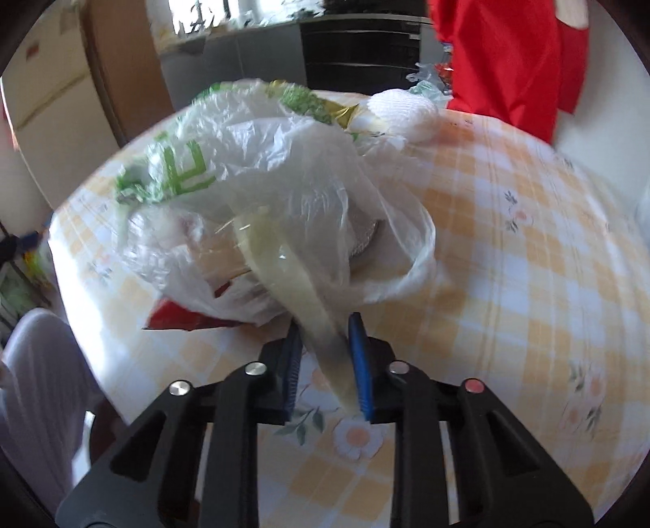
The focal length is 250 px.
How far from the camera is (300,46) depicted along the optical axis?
142.3 cm

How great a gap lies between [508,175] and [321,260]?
267mm

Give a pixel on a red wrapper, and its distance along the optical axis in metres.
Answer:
(183, 319), 0.120 metres

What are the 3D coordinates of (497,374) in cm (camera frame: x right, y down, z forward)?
(10.4, 6.9, 11.3)

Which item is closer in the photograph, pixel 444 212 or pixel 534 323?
pixel 534 323

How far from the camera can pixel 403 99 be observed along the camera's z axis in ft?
0.897

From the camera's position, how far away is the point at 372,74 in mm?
1462

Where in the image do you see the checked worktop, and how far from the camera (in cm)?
(508,252), 16.7 cm

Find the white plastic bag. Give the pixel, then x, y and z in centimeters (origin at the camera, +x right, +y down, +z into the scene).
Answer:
[260,203], at (-3.4, -3.0, 12.7)

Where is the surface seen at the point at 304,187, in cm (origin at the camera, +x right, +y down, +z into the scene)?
(-1.1, -3.9, 13.0)

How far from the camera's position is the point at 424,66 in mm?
986

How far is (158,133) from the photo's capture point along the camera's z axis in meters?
0.461

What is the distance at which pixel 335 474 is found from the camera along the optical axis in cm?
9.3

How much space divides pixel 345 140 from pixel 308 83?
82.76 inches

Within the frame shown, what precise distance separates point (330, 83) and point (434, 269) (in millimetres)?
2055

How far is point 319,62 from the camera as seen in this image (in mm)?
1512

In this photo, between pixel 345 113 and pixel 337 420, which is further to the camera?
pixel 345 113

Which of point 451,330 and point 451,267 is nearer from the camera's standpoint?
point 451,330

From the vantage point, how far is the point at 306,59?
152.1cm

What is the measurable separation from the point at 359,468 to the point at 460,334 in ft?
0.322
